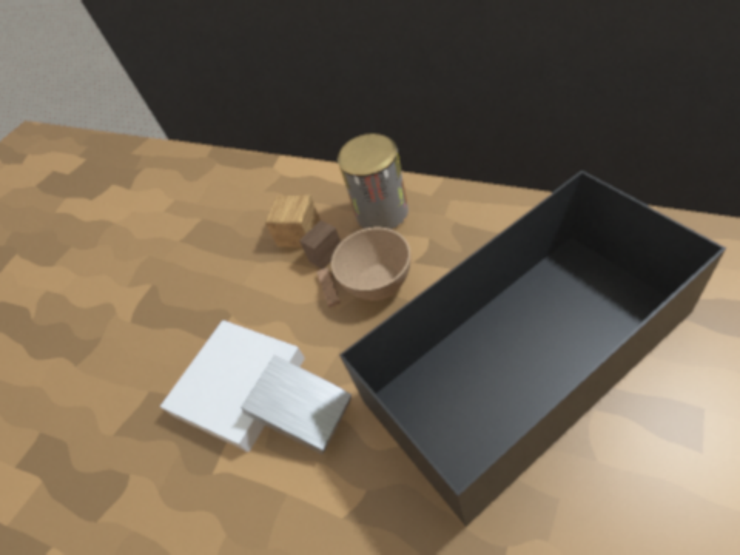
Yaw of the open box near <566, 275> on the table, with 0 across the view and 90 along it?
36°
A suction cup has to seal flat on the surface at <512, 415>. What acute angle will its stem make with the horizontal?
90°
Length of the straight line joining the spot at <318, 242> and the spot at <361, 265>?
61 mm
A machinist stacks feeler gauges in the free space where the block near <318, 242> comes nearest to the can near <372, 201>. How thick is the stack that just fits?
40 mm
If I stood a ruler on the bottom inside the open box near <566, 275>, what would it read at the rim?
103 mm
